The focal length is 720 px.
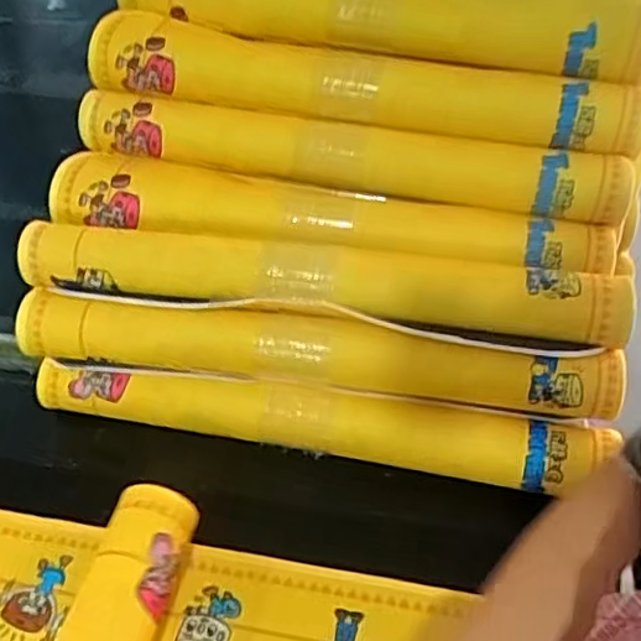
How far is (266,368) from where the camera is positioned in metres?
0.616

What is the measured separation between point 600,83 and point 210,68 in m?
0.351

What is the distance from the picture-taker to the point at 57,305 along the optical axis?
62.1cm

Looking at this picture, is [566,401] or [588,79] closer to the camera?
[566,401]

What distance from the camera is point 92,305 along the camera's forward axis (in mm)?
620

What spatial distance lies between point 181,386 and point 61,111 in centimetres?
67.8

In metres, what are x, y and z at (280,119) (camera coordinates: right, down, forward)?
(-0.038, -0.191, 0.681)

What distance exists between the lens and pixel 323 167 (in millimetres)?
681

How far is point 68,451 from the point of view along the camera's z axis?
65.6cm

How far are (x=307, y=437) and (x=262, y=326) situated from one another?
0.344ft

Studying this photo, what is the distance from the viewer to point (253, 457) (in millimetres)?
629

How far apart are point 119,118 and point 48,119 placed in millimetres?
469

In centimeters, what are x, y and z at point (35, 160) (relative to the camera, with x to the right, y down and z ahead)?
(-40.4, -22.7, 101.5)

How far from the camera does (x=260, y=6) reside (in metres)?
0.725

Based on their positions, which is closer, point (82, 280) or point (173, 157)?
point (82, 280)

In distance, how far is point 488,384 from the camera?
0.586m

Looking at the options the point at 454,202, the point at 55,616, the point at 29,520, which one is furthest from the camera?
the point at 454,202

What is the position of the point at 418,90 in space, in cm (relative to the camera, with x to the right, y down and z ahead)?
(9.0, -20.9, 65.4)

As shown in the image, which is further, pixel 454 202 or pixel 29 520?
pixel 454 202

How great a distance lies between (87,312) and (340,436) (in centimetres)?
24.3

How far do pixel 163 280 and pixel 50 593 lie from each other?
261 mm

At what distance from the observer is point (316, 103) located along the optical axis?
2.211 feet

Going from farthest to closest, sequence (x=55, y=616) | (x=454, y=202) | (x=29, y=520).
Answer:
(x=454, y=202), (x=29, y=520), (x=55, y=616)
